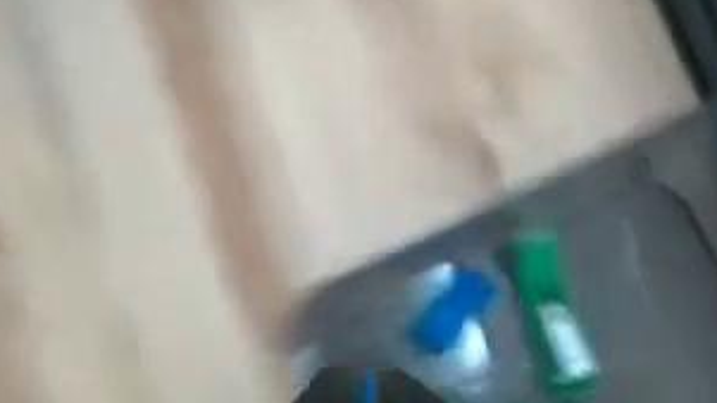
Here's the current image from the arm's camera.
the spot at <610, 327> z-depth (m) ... 0.338
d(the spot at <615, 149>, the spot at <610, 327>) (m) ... 0.079
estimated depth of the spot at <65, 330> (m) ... 0.332
